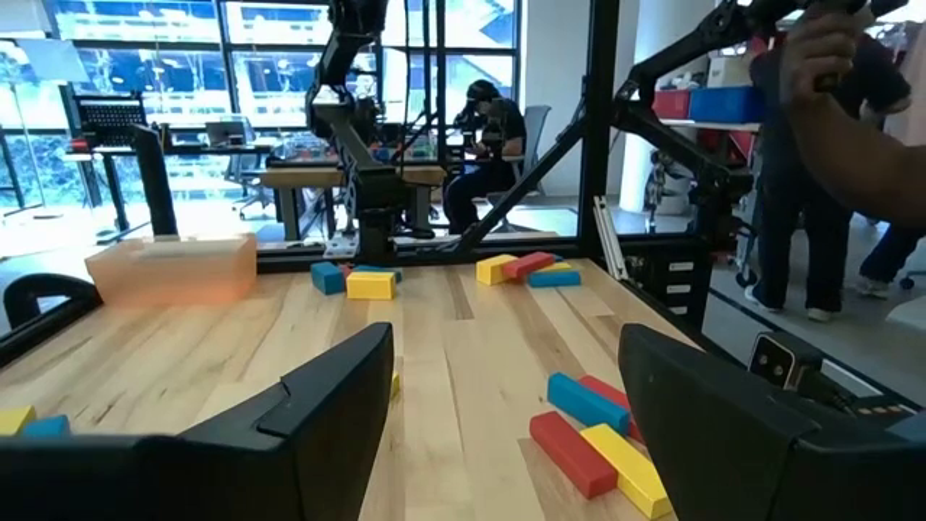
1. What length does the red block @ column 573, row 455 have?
2.9 inches or so.
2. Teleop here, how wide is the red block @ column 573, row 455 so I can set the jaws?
Looks like 1.0 inches.
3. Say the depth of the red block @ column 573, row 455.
12.8 inches.
